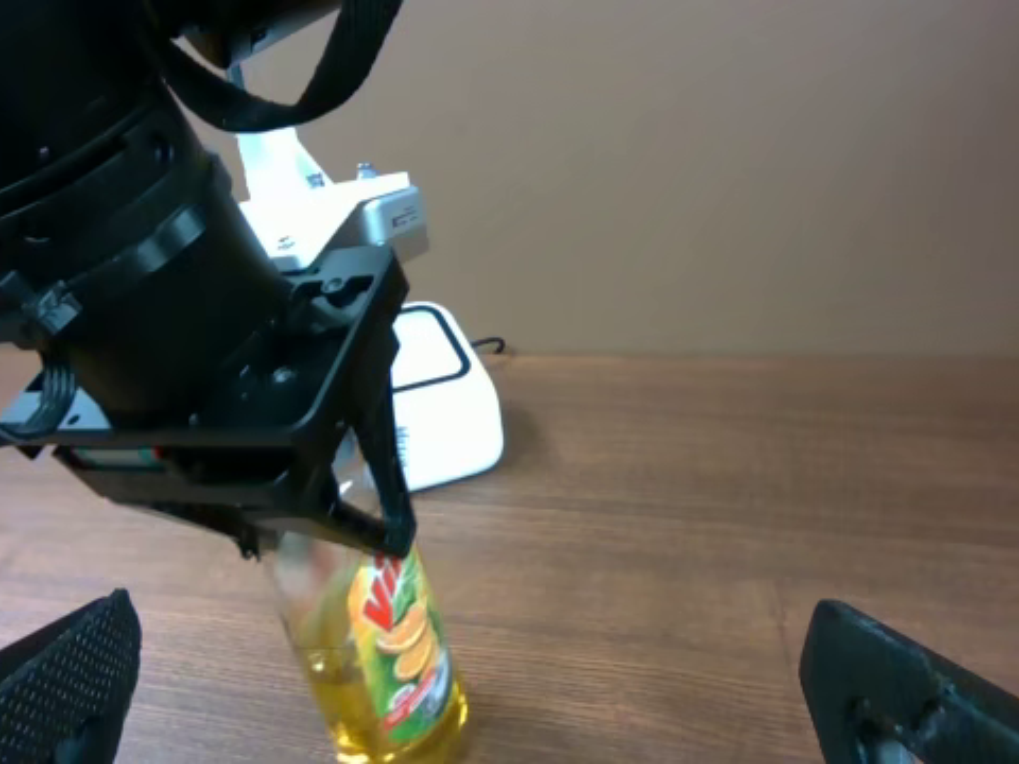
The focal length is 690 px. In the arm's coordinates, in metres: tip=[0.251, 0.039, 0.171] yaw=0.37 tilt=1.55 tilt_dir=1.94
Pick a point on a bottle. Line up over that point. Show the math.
Bottle: pixel (353, 595)
Going straight down, the gripper lands: below the picture
Error right in the picture ≈ -0.046 m
Error up in the picture ≈ 0.106 m
Picture right, in the arm's axes = (cos(yaw), sin(yaw)) = (cos(0.37), sin(0.37)) = (0.932, 0.362)
Picture up, in the arm's axes = (-sin(yaw), cos(yaw)) = (-0.362, 0.932)
Move = error right * picture right + error up * picture up = -0.046 * (0.932, 0.362) + 0.106 * (-0.362, 0.932) = (-0.081, 0.082) m
Goal = tip + move = (0.251, 0.039) + (-0.081, 0.082) = (0.170, 0.121) m
Length of the move = sqrt((-0.081)^2 + 0.082^2) = 0.115 m
Lined up to begin with (within 0.02 m)? 0.115 >= 0.02, so no
